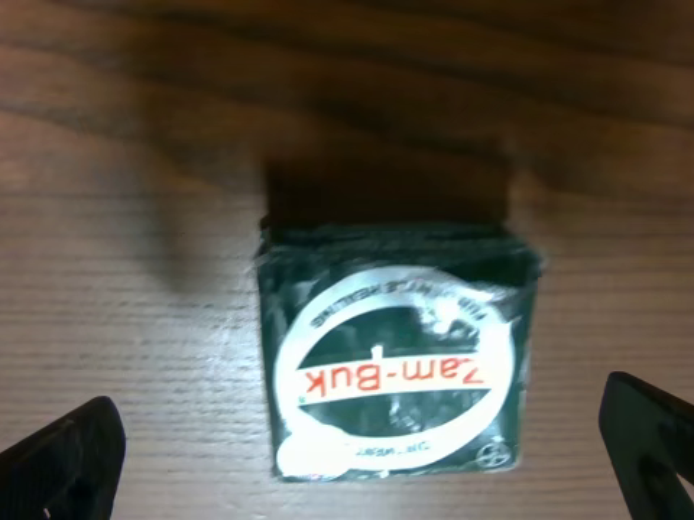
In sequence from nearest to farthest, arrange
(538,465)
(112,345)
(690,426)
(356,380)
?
(690,426), (356,380), (112,345), (538,465)

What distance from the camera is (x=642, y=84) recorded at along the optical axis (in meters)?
0.115

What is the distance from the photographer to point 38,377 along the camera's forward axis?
0.131 meters

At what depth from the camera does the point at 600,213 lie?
0.125 meters

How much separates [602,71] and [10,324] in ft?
0.546

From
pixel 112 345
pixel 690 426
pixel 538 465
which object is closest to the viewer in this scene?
pixel 690 426

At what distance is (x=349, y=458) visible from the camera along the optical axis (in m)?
0.115

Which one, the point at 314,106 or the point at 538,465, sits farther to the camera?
the point at 538,465

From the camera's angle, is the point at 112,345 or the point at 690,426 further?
the point at 112,345

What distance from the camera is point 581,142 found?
0.390ft

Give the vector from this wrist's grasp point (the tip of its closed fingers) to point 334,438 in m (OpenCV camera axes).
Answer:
(-0.003, 0.008, 0.017)

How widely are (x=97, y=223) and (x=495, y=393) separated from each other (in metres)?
0.107

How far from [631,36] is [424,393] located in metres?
0.099

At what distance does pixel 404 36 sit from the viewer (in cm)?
10.9

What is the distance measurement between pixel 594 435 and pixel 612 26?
11.9 centimetres

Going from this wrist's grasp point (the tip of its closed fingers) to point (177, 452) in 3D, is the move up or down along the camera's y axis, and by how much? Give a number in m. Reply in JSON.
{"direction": "down", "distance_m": 0.024}

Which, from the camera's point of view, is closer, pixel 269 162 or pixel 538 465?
pixel 269 162

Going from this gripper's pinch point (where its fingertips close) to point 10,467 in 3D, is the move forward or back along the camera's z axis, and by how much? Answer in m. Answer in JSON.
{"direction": "back", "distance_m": 0.027}

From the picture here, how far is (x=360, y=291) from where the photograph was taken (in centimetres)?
10.2

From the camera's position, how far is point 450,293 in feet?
0.338

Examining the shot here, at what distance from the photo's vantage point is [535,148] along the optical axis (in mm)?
119

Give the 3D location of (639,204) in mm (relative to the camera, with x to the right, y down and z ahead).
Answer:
(79, -15, 125)

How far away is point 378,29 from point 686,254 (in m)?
0.105

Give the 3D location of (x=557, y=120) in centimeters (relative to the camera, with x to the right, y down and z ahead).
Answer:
(5.3, -3.5, 11.7)

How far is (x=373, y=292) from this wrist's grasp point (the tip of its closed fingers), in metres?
0.029

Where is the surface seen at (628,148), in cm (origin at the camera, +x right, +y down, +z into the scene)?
(7.3, -2.9, 12.0)
